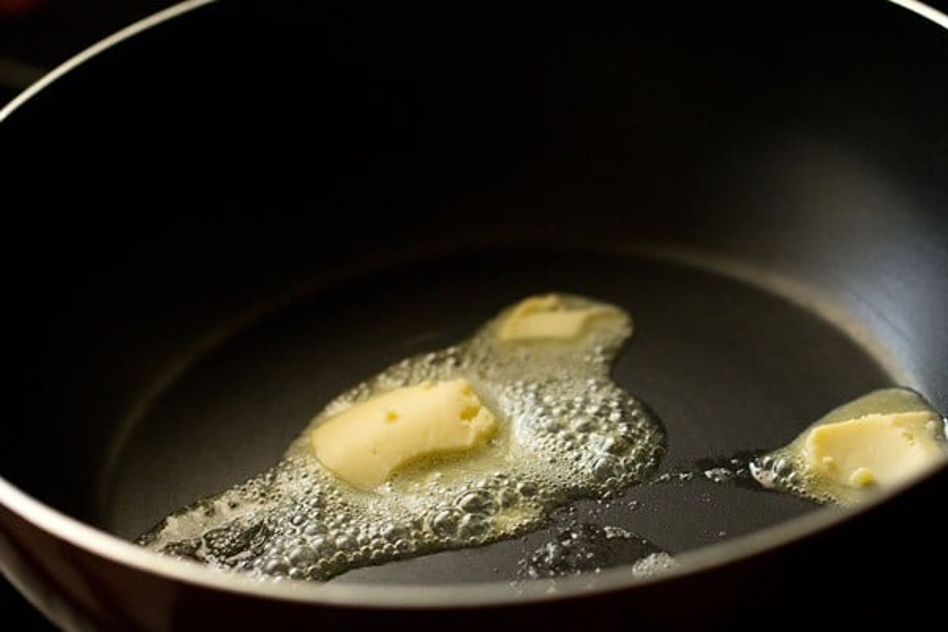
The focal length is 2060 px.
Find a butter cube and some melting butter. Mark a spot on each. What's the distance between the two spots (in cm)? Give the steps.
Butter cube: pixel (402, 430), depth ≈ 46.0 cm
Melting butter: pixel (440, 454), depth ≈ 45.9 cm
Offset across the image ≈ 1.0 cm
Depth offset = 46.0 − 45.9 = 0.1 cm
Total distance = √(offset across the image² + depth offset²) = √(1.0² + 0.1²) = 1.0 cm
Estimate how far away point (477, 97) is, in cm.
53.2
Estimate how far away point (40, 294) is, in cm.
49.2
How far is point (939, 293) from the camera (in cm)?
49.1
